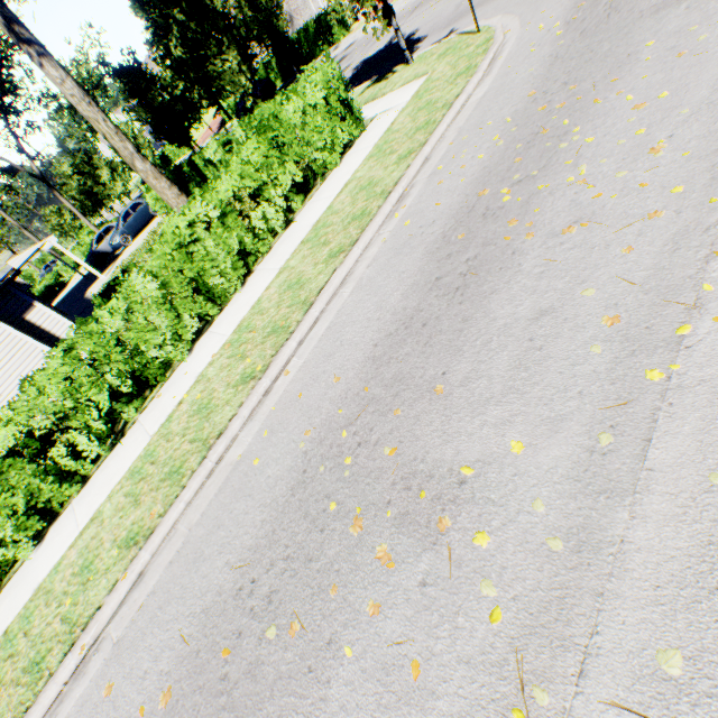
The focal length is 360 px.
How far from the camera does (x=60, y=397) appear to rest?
6281 mm

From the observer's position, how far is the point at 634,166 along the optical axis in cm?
387

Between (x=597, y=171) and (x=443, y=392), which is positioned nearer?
(x=443, y=392)

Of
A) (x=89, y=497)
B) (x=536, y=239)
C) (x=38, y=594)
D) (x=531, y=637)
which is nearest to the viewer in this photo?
(x=531, y=637)

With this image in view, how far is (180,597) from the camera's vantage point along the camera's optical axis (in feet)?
13.1

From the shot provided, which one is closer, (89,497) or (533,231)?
(533,231)

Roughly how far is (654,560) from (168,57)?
66.3ft

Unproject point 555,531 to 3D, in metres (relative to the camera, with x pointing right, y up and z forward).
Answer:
(1.33, -1.17, 2.43)

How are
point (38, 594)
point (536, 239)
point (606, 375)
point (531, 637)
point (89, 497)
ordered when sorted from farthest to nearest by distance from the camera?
point (89, 497) → point (38, 594) → point (536, 239) → point (606, 375) → point (531, 637)

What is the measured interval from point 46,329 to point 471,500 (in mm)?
16644

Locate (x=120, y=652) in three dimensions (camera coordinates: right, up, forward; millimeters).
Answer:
(-2669, -3285, 4020)

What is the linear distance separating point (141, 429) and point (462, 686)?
661 cm

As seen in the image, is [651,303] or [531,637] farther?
[651,303]

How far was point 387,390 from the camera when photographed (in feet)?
13.2

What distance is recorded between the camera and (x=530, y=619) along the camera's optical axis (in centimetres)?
225

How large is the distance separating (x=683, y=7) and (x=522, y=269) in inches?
195

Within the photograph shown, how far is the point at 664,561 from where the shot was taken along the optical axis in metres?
2.07

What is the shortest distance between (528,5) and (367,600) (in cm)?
1229

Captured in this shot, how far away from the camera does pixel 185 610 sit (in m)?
3.84

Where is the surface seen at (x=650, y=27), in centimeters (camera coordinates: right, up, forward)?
(422, 480, 520)

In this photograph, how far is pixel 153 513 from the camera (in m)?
4.99

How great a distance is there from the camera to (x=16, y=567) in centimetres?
639

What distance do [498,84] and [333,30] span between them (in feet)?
78.1
